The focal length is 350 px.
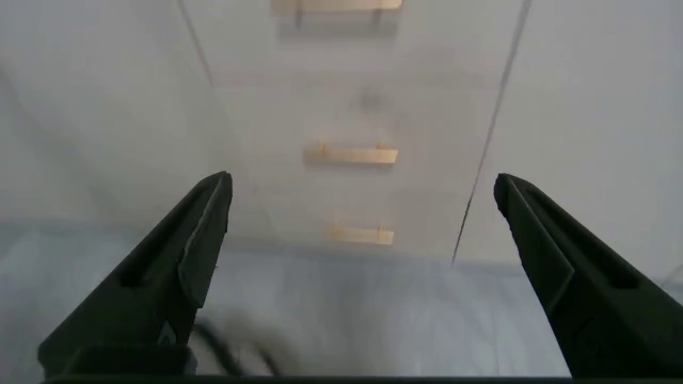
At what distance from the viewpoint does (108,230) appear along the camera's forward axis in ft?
3.323

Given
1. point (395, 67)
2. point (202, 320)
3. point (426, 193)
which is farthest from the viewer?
point (202, 320)

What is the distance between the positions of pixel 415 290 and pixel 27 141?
2.795 ft

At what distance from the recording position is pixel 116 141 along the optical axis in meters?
0.623

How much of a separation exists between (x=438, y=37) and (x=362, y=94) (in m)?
0.116

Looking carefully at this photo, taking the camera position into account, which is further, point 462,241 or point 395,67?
point 462,241

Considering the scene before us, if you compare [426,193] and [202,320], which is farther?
[202,320]

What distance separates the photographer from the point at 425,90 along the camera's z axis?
1.423ft

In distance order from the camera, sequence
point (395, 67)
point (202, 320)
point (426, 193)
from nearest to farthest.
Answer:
point (395, 67) < point (426, 193) < point (202, 320)

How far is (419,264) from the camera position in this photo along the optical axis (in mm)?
833

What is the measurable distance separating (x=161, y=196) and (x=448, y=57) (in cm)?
63.1

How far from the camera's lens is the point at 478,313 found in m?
0.743

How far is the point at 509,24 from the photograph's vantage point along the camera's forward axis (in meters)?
0.359

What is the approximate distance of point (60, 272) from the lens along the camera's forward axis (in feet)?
3.073

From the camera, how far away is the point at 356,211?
0.649 meters

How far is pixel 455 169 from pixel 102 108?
0.571 metres

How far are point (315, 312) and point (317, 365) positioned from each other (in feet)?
0.373

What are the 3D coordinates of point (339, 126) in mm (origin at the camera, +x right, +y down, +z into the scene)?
(-1, -93, 503)

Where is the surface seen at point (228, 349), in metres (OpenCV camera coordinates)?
(-0.245, 0.347, 0.759)

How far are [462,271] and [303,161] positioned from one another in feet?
1.571

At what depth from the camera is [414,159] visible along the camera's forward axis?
525 millimetres

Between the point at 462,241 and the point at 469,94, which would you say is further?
the point at 462,241

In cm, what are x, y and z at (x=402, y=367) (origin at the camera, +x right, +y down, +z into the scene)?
(12.3, 35.0, 68.6)
